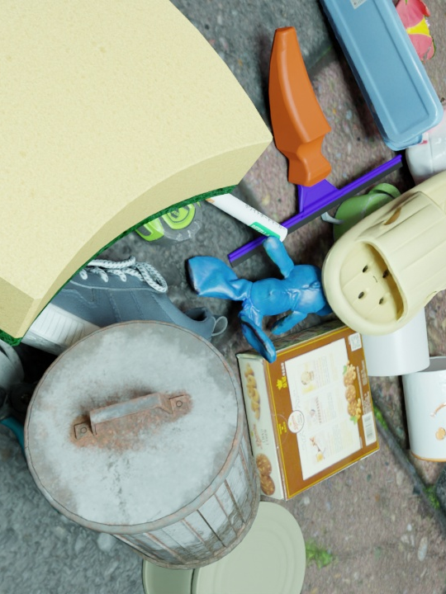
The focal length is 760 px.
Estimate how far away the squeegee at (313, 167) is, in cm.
73.8
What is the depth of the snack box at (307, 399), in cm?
76.0
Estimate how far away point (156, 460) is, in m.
0.459
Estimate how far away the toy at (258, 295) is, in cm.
71.0
